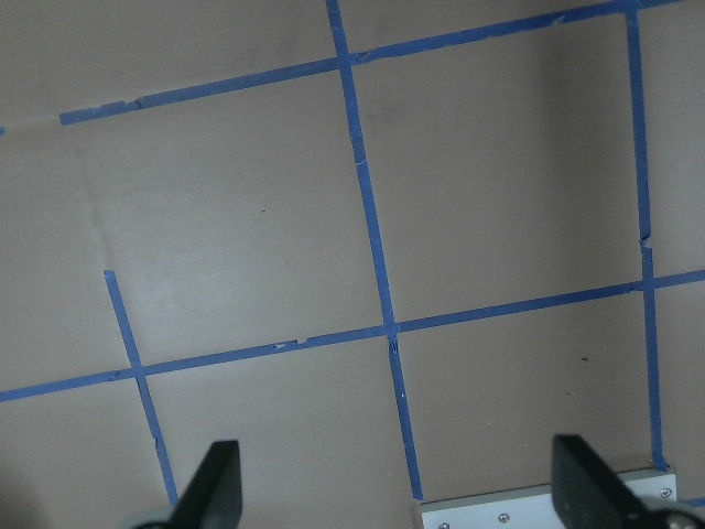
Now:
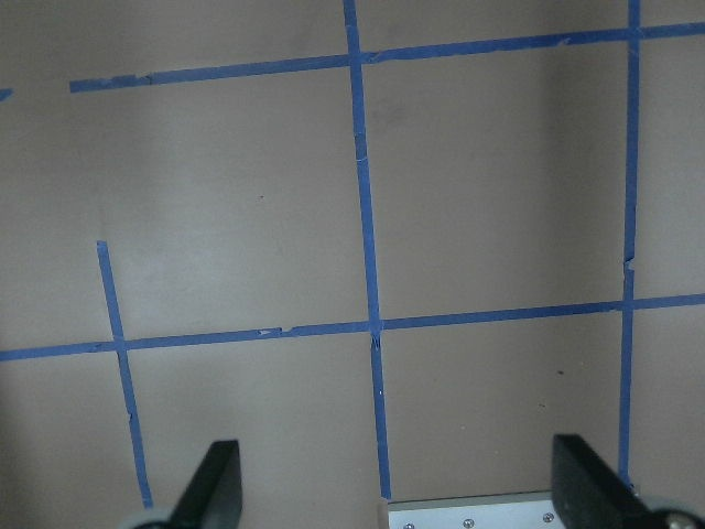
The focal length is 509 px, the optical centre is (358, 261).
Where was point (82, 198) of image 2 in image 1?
[84, 230]
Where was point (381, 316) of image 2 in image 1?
[396, 319]
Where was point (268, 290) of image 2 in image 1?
[279, 303]
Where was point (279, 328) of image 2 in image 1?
[294, 341]
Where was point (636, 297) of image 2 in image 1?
[656, 275]
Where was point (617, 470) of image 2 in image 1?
[650, 452]
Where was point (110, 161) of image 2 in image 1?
[108, 190]
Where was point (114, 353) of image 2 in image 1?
[132, 380]
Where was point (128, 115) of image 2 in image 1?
[121, 141]
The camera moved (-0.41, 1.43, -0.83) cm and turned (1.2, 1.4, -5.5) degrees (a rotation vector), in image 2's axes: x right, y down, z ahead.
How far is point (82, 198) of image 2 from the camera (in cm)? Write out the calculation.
Match in image 1: (84, 230)
Lens distortion: small
With the camera's turn undone = (84, 230) rotated by (-1.2, -1.4, 5.5) degrees = (72, 213)
Shift in y = 213 − 198 = 15 px
Pixels from centre = 213 − 261 = -48 px
Depth = (focal length × move down − pixels from centre × move ahead) / shift = (509 × 1.43 − (-48) × (-0.83)) / 15 = (727.87 − 39.84) / 15 = 688.03 / 15 = 45.9 cm
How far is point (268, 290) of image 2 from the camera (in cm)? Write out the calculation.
Match in image 1: (279, 303)
Lens distortion: small
With the camera's turn undone = (279, 303) rotated by (-1.2, -1.4, 5.5) degrees = (262, 306)
Shift in y = 306 − 290 = 16 px
Pixels from centre = 306 − 261 = 45 px
Depth = (focal length × move down − pixels from centre × move ahead) / shift = (509 × 1.43 − 45 × (-0.83)) / 16 = (727.87 − (-37.35)) / 16 = 765.22 / 16 = 47.8 cm
